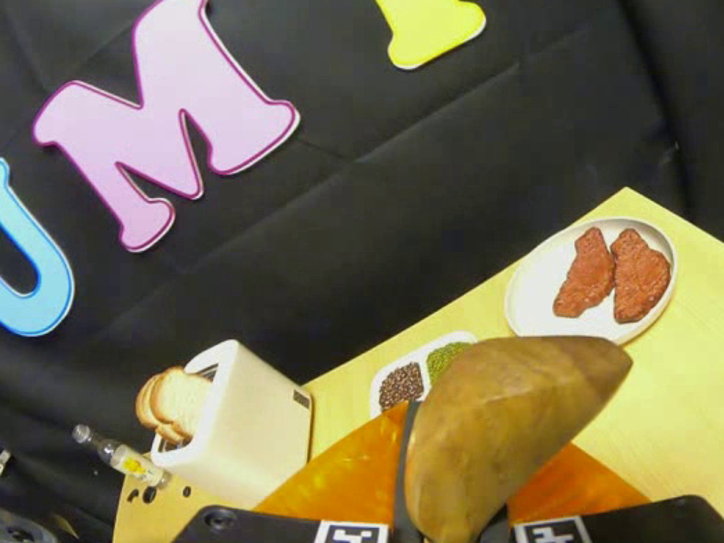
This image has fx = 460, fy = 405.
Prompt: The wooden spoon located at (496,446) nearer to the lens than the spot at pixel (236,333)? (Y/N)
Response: Y

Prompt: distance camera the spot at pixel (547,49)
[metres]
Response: Looks like 0.591 metres.

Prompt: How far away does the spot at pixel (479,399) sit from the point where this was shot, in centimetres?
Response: The depth is 7.1 centimetres.

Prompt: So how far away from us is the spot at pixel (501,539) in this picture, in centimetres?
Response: I'd estimate 7.1 centimetres.

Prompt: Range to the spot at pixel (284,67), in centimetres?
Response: The camera is 56.6 centimetres from the spot at pixel (284,67).

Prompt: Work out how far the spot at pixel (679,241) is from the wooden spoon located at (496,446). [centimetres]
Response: roughly 49.3 centimetres

